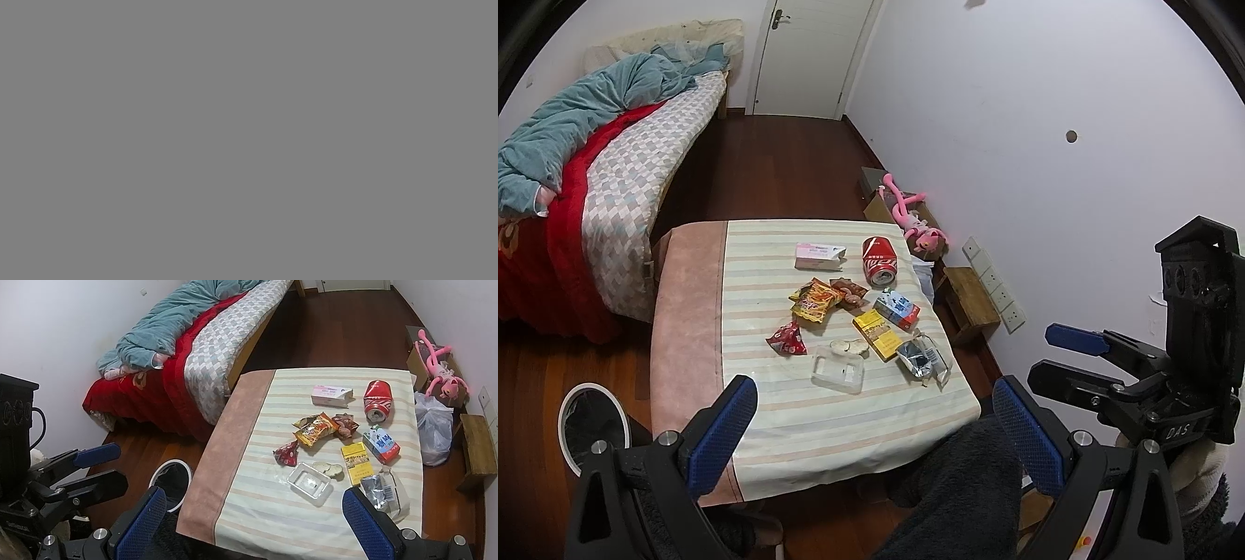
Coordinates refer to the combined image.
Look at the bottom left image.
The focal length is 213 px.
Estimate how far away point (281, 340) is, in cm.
173.3
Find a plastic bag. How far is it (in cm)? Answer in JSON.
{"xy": [433, 431], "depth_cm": 71.3}
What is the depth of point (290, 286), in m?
2.220
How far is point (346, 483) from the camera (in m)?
0.433
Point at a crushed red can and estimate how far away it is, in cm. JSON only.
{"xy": [378, 400], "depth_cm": 46.4}
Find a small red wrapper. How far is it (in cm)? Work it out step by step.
Pixel: (285, 454)
Edges: (284, 445), (292, 467)
Span in the image = √((292 - 284)² + (467 - 445)²) = 23 px
Actual span ≈ 5.7 cm
Depth = focal length × actual span / span in the image = 213 × 5.7 / 23 = 52.8 cm
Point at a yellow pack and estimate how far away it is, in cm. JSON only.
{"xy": [357, 463], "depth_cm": 43.6}
